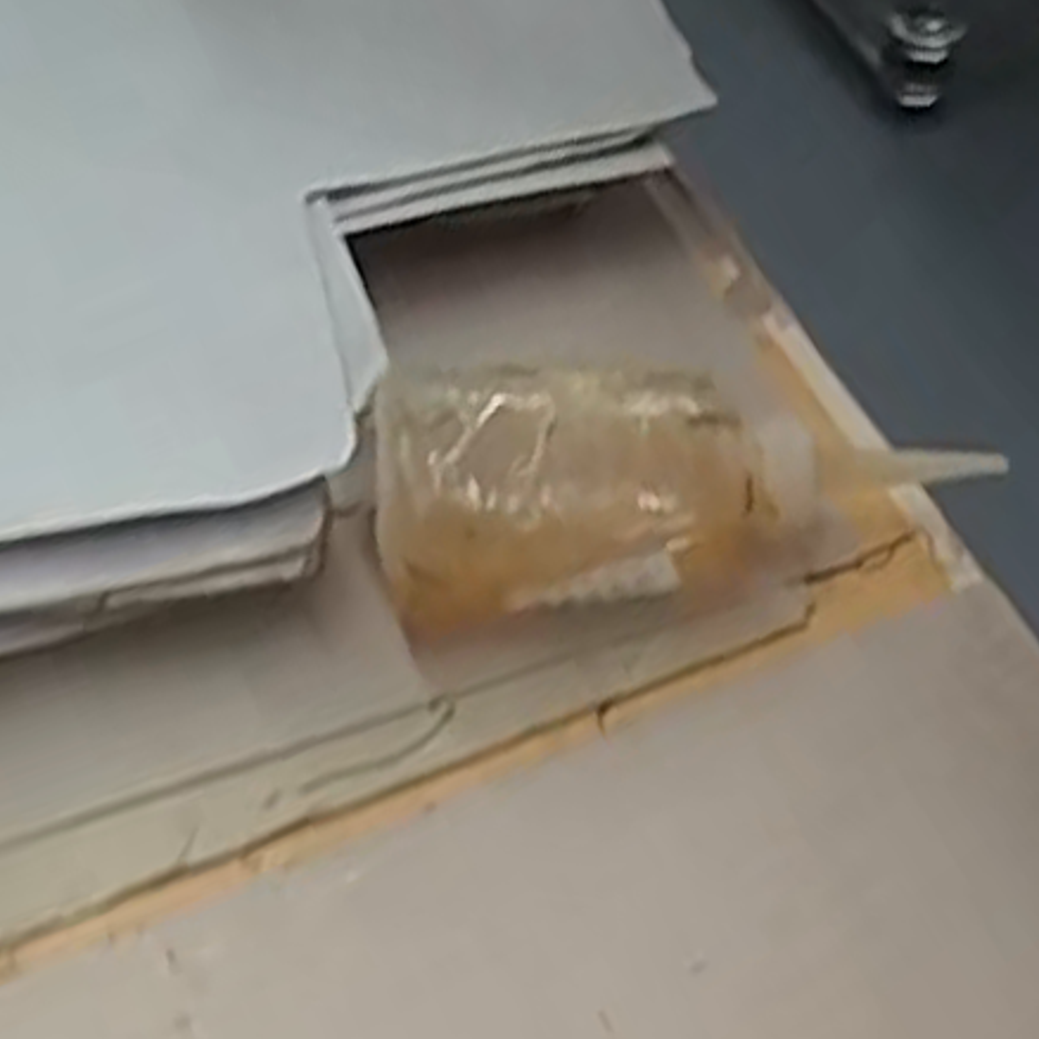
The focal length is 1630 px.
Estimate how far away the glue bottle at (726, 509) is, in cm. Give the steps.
Endpoints: (376, 494), (1008, 471)
Physical size ~ 17.0 cm
Apparent size = sqrt((1008 - 376)**2 + (494 - 471)**2) = 632 px
Depth = focal length * physical size / apparent size = 1630 * 17.0 / 632 = 43.8 cm
